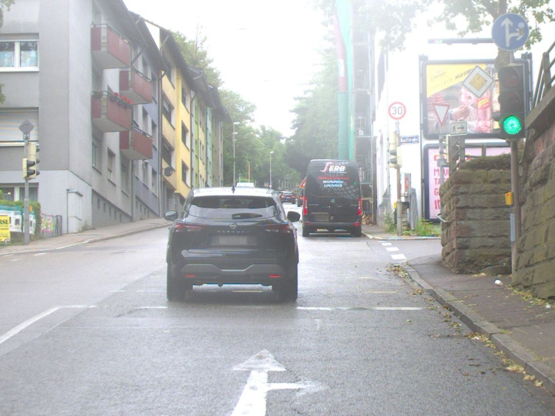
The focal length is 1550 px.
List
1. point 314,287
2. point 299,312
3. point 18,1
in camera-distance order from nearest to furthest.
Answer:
point 299,312
point 314,287
point 18,1

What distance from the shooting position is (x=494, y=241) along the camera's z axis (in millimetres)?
27975

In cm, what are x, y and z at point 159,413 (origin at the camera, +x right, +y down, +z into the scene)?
(-81, 141, 1070)

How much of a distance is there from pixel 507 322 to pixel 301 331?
238 centimetres

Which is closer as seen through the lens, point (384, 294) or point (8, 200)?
point (384, 294)

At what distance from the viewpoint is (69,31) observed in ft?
191

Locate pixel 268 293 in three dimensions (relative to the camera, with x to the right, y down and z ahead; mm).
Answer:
(-124, 1129, 20695)

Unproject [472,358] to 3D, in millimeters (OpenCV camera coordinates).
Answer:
(1864, 1427, 14817)

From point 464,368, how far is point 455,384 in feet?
3.86

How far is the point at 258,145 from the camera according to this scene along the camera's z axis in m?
20.7

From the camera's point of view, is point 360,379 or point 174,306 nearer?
point 360,379

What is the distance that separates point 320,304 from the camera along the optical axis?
2073 centimetres

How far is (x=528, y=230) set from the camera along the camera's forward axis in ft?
78.2

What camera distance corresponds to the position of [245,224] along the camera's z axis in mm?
20583

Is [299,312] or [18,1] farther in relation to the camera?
[18,1]

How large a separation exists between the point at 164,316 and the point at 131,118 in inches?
1869

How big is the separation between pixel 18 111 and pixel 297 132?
39.1m

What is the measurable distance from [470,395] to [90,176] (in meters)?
48.2

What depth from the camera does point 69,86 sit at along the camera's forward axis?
2287 inches

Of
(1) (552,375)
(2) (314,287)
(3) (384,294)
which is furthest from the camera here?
(2) (314,287)

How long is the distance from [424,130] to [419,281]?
29.9 meters

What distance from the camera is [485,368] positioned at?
1381 cm

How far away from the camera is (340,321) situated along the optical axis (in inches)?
725
